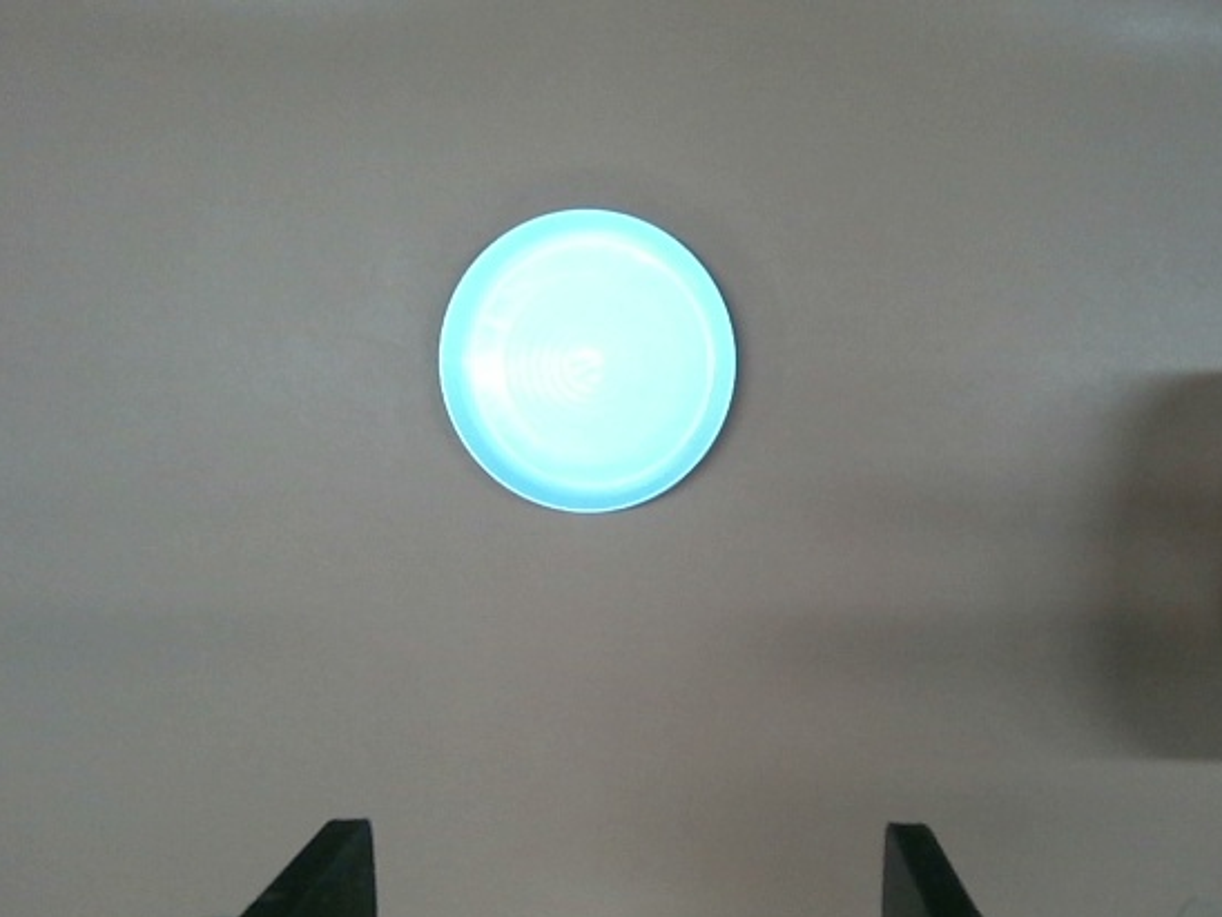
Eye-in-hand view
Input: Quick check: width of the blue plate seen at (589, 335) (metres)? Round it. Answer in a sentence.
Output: I'd put it at 0.19 meters.
